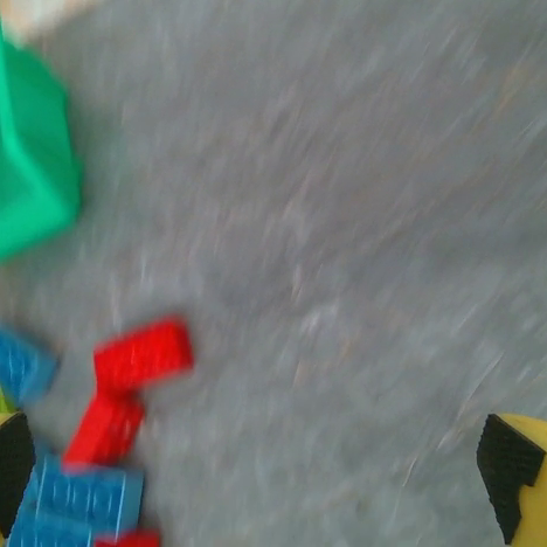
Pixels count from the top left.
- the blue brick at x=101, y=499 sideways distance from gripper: 3.6 inches to the left
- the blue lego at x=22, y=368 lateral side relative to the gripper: left
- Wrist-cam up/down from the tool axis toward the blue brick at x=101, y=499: down
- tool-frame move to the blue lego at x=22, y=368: 6.4 inches to the left; 5.4 inches down; 7.4 inches forward
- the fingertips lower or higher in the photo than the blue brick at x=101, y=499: higher
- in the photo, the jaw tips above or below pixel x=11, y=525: above
